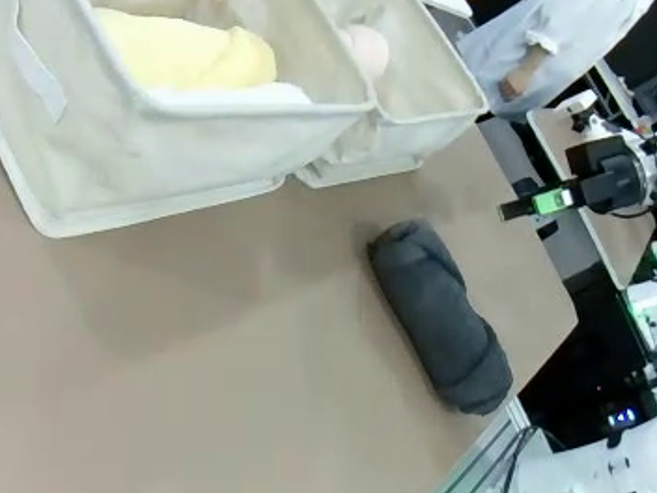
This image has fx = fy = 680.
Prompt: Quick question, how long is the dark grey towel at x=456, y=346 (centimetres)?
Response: 21.4 cm

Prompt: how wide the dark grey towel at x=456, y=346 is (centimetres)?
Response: 6.8 cm

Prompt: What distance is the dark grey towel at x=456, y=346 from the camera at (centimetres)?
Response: 64.7 cm

